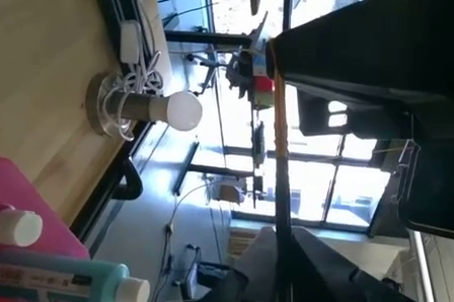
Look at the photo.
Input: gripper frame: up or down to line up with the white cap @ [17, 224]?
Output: down
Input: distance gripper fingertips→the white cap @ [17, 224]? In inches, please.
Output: 8.9 in
